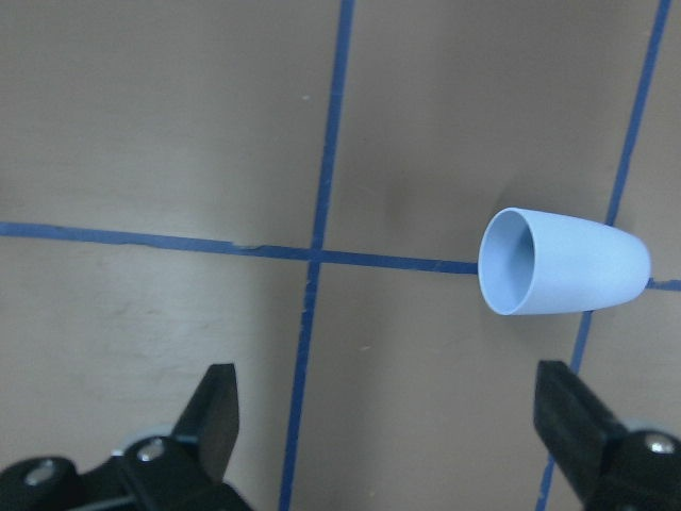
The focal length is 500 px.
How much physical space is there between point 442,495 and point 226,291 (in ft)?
0.884

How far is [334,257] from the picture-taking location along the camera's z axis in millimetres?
389

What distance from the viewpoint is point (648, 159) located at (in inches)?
15.91

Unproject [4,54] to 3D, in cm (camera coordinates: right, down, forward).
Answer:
(-23.1, -13.4, 33.2)

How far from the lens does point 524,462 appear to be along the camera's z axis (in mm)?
454

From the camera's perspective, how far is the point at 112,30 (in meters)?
0.337

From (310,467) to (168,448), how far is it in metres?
0.356

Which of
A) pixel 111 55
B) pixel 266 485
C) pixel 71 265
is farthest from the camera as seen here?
pixel 266 485

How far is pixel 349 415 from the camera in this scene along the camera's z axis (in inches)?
16.56

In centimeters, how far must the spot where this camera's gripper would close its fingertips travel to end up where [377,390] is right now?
27.1

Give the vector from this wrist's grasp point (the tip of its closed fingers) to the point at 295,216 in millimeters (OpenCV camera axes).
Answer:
(-52, -67, 219)

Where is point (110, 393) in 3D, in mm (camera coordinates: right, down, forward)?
(-188, 110, 390)

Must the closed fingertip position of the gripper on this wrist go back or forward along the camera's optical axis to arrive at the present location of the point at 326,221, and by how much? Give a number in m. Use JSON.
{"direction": "forward", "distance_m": 0.223}

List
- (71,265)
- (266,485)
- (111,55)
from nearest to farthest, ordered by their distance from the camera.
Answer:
(111,55)
(71,265)
(266,485)

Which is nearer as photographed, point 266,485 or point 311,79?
point 311,79

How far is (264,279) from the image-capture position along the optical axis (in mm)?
386

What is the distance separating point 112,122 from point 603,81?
36.8 cm

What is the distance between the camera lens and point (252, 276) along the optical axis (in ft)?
1.261

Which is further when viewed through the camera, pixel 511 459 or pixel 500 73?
pixel 511 459

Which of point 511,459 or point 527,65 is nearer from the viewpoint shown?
point 527,65

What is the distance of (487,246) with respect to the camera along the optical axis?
0.387m

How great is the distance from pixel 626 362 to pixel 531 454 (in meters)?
0.118

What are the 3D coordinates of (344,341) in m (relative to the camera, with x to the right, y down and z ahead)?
(-0.004, 0.071, 0.405)

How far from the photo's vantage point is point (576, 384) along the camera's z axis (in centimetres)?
12.6

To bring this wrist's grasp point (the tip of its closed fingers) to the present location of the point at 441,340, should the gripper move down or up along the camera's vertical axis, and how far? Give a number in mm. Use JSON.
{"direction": "down", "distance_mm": 34}

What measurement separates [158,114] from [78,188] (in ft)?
0.258

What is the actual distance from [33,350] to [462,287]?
337mm
